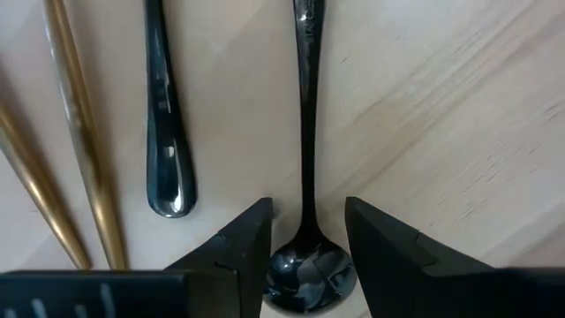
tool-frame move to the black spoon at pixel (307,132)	Left: 0.002 meters; up: 0.032 meters; back: 0.006 meters.
